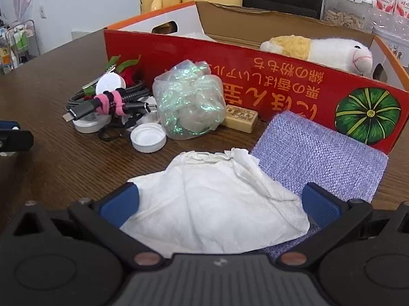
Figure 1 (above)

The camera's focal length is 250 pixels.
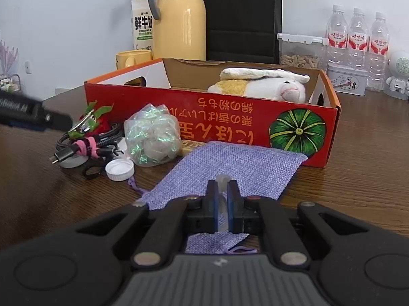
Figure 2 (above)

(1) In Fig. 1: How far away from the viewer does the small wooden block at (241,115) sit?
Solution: About 0.226 m from the camera.
